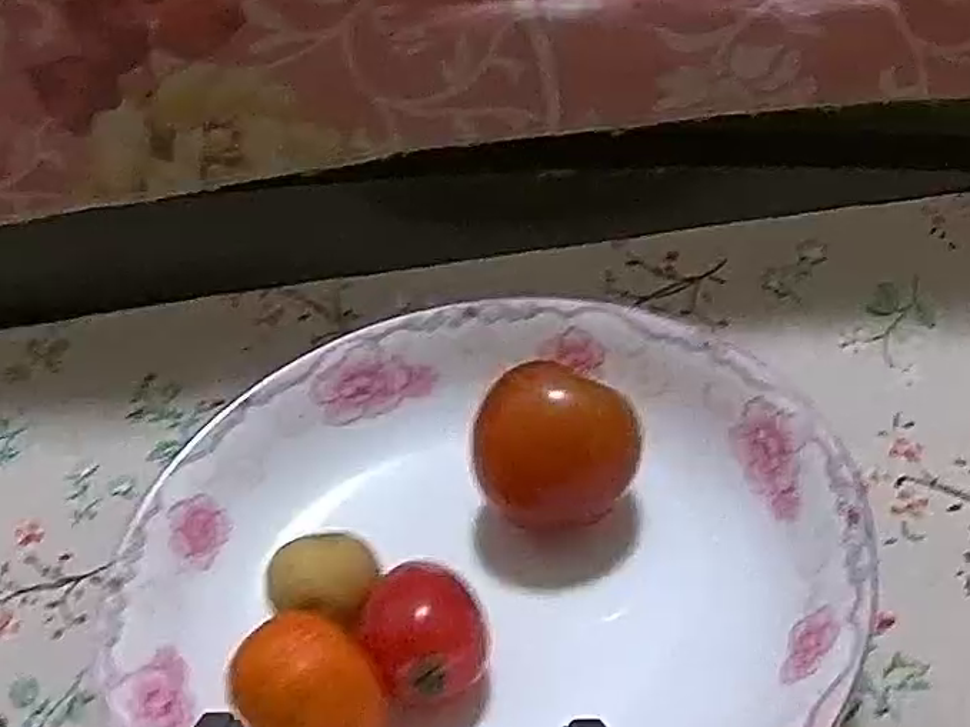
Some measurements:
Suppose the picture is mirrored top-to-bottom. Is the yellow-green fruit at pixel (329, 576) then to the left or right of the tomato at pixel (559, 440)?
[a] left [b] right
a
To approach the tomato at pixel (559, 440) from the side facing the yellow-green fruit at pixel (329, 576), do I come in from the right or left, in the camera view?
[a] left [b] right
a
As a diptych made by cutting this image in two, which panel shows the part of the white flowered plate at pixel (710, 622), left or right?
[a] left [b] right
b
